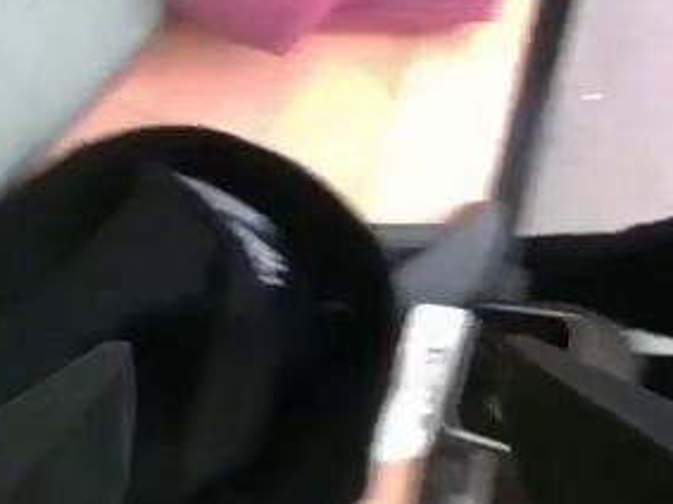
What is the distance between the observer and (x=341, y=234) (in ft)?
0.612

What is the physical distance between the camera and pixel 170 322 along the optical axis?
0.156 meters

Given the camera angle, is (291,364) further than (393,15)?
No

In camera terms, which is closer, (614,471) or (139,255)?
(614,471)

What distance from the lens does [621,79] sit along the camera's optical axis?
154.4 cm

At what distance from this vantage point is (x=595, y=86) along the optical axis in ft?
4.910

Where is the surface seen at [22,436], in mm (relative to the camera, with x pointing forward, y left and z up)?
(72, 31, -18)

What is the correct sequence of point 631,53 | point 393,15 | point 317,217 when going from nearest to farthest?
point 317,217
point 393,15
point 631,53

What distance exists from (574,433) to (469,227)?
17.0 centimetres

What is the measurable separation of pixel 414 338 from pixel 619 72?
1440 millimetres

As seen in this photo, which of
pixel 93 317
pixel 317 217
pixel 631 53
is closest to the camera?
pixel 93 317

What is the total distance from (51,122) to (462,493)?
167mm

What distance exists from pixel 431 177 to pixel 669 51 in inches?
61.58

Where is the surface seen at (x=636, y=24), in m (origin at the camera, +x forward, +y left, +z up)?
(1.580, -0.583, 0.449)

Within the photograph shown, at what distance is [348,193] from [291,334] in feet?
0.255

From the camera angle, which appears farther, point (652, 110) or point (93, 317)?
point (652, 110)

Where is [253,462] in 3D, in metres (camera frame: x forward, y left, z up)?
(0.168, 0.019, -0.046)

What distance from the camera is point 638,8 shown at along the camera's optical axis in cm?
158.7

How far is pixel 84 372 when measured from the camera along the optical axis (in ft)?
0.297

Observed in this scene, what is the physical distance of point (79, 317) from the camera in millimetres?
148

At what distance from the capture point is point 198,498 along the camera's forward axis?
0.160 metres

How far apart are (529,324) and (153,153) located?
132 millimetres

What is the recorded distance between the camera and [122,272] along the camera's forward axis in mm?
153
